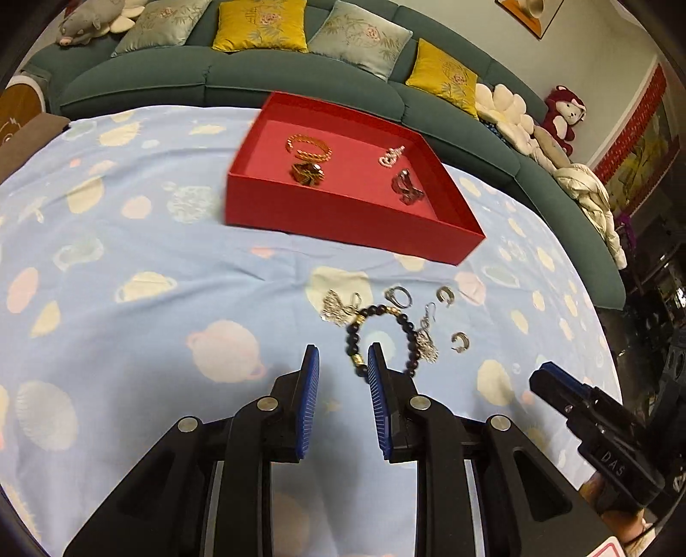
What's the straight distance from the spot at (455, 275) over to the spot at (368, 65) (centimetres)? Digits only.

117.2

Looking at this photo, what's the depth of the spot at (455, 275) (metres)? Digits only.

0.263

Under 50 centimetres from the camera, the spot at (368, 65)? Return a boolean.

false

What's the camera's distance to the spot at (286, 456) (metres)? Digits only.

0.065

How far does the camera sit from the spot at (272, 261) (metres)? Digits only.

0.192

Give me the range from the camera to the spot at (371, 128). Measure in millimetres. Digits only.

354

